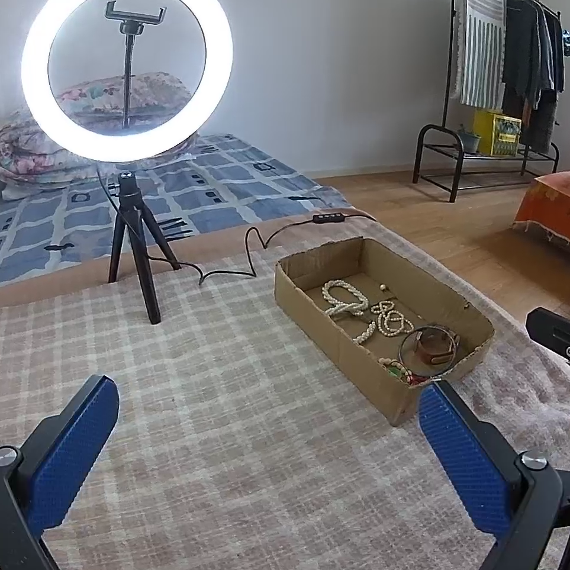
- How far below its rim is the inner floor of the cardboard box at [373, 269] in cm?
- 5.8 cm
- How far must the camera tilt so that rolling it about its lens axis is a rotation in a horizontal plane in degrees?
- 56 degrees
